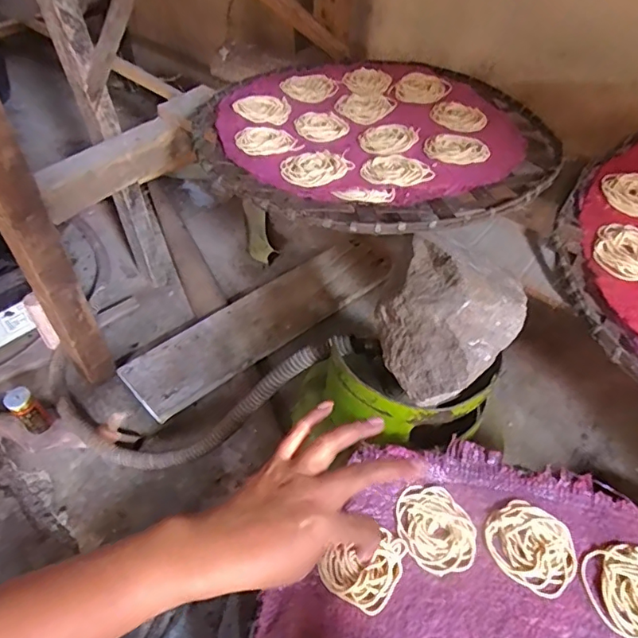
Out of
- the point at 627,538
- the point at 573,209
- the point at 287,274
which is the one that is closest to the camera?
the point at 627,538

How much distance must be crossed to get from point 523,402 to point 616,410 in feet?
0.471

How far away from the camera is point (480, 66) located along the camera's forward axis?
93.0 centimetres

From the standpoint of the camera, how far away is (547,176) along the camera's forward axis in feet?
1.760

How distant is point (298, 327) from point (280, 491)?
550 millimetres

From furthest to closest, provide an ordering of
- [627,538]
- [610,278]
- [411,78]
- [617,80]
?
[617,80]
[411,78]
[610,278]
[627,538]

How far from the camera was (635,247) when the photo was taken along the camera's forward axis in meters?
0.519

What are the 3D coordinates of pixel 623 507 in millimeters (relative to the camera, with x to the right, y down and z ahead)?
(260, 162, 447)

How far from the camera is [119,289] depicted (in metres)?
1.027

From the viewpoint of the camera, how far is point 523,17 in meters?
0.848

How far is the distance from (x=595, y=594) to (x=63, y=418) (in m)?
0.718

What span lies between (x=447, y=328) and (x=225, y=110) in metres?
0.392

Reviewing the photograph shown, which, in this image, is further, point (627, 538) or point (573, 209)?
point (573, 209)

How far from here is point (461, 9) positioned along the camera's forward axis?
89.9cm

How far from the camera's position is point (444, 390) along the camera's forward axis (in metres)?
0.438

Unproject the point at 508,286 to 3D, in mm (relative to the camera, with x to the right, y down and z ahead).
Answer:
(165, -28, 455)

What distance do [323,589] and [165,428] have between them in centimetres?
47.2

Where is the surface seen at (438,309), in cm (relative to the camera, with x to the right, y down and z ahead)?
(10.1, -0.8, 43.9)

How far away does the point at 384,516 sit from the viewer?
436mm

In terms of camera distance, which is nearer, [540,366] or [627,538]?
[627,538]

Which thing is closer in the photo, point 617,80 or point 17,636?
point 17,636

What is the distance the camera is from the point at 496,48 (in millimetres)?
899

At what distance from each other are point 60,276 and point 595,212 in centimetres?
64.3
